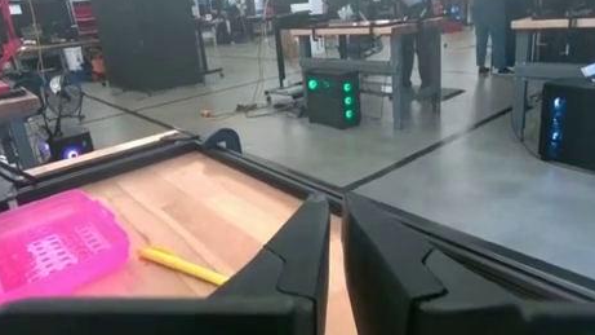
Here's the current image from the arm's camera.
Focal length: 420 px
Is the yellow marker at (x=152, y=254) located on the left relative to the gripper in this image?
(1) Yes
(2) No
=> 1
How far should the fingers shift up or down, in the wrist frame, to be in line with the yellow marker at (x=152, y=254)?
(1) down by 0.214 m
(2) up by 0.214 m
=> 1
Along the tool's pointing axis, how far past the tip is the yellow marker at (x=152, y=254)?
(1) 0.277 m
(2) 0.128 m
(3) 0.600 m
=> 1
